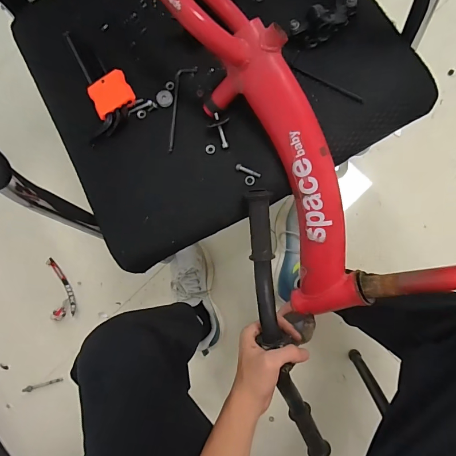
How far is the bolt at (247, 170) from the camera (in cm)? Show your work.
Endpoints: (235, 165), (260, 177)
Physical size: about 3.5 cm
Apparent size = sqrt((260 - 235)^2 + (177 - 165)^2) = 28 px
Focal length: about 330 px
Distance from the camera = focal length * physical size / apparent size = 330 * 3.5 / 28 = 41.2 cm
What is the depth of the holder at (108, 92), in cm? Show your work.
Endpoints: (94, 108), (131, 87)
Physical size: about 5.6 cm
Apparent size = sqrt((131 - 94)^2 + (108 - 87)^2) = 43 px
Distance from the camera = focal length * physical size / apparent size = 330 * 5.6 / 43 = 43.0 cm
